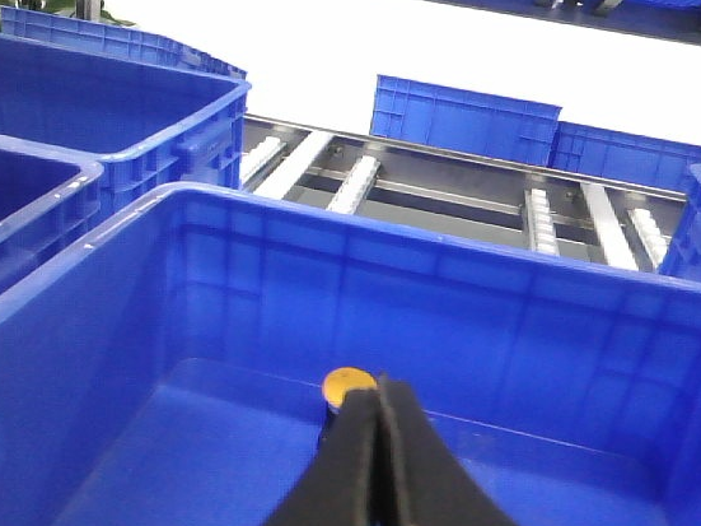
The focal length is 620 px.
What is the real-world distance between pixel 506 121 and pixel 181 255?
1.13m

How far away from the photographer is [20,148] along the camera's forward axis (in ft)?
1.61

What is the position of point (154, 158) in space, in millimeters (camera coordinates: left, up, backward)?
(171, 91, -554)

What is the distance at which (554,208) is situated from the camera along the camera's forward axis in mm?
1100

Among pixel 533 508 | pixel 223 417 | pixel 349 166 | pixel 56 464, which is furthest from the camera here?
pixel 349 166

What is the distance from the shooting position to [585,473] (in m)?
0.49

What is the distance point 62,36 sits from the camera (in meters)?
1.50

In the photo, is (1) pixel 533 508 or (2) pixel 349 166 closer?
(1) pixel 533 508

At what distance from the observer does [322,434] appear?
429mm

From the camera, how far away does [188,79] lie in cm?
77.0

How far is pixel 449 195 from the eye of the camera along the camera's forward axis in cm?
113.1

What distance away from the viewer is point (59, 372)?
1.200ft

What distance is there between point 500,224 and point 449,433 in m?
0.66

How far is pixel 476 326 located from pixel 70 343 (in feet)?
0.91

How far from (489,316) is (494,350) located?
31 millimetres

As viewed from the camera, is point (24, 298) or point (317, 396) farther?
point (317, 396)

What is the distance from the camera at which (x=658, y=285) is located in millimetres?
435

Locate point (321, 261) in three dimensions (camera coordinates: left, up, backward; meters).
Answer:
(0.022, 0.001, -0.475)

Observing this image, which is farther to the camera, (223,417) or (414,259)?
(223,417)

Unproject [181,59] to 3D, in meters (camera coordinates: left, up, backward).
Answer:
(0.389, 0.469, -1.459)

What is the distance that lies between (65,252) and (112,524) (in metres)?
0.17

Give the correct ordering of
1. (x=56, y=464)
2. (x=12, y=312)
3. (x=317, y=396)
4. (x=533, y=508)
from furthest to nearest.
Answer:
(x=317, y=396) > (x=533, y=508) > (x=56, y=464) > (x=12, y=312)

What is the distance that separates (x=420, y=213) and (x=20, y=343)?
84.5 cm
